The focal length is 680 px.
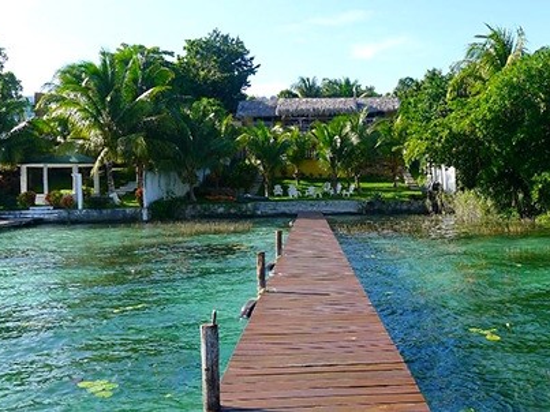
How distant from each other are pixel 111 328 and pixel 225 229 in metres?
15.0

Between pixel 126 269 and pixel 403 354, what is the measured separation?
365 inches

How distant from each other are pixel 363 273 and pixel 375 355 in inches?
333

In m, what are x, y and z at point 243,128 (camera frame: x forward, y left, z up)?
(37.54, 1.71, 4.25)

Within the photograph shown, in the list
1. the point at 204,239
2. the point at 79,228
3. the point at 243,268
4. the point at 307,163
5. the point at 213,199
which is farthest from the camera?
the point at 307,163

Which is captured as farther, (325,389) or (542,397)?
(542,397)

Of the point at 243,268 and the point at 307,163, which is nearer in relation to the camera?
the point at 243,268

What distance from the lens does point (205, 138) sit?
33.1m

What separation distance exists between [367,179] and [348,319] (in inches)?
1469

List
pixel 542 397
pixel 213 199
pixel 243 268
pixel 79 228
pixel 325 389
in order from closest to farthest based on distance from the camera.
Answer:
pixel 325 389
pixel 542 397
pixel 243 268
pixel 79 228
pixel 213 199

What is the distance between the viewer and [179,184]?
37.3 m

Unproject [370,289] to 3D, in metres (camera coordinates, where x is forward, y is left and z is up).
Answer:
(12.67, -1.81, -1.59)

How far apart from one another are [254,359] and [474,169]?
23151 millimetres

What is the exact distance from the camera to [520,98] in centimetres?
2455

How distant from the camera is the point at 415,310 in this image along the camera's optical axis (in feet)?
34.9

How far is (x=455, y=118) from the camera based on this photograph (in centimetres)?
2680

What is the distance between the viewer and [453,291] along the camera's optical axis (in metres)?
12.0

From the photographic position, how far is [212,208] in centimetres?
3241

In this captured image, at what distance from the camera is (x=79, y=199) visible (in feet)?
102

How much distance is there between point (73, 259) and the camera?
18143 mm

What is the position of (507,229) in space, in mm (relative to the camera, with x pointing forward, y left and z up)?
(22268, -7833, -808)

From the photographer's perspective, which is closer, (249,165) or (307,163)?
(249,165)

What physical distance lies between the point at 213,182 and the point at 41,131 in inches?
364
